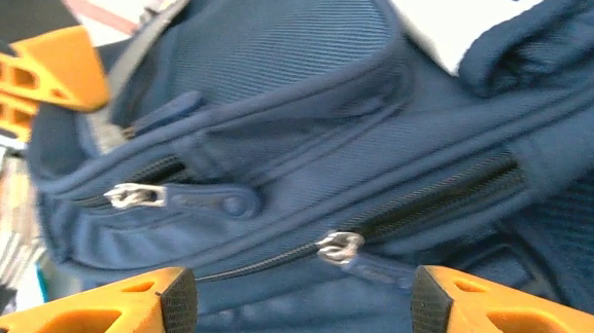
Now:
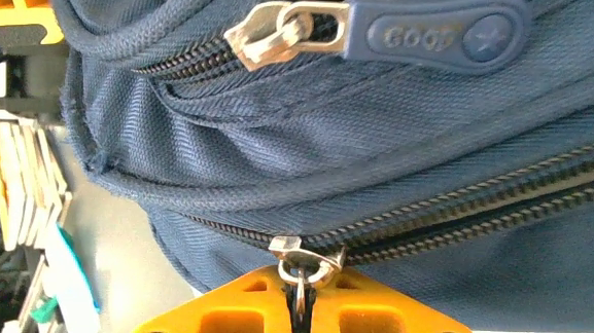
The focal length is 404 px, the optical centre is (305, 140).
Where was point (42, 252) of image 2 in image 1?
[14, 294]
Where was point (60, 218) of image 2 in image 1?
[41, 259]
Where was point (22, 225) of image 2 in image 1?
[2, 261]
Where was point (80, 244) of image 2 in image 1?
[54, 288]
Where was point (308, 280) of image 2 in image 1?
moved
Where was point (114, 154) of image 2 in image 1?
moved
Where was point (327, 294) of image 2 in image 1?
moved
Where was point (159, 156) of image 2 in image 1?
moved
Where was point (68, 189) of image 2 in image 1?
hidden
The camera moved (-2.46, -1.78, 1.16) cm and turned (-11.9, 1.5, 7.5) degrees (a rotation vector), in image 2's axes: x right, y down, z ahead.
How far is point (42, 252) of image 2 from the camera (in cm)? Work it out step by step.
Match in image 1: (14, 294)
Lens distortion: small
Corrected for the turn = (14, 294) rotated by (11.9, -1.5, -7.5) degrees = (33, 241)
Parallax in y = 241 − 252 = -11 px
Pixels from centre = 241 − 140 = 101 px
Depth = (focal length × move down − pixels from centre × move ahead) ÷ parallax = (404 × (-1.78) − 101 × 1.16) ÷ (-11) = (-719.12 − 117.16) ÷ (-11) = -836.28 ÷ (-11) = 76.0 cm
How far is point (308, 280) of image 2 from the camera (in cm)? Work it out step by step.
Match in image 1: it moved, so can't triangulate
Depth by eye ≈ 8.0 cm
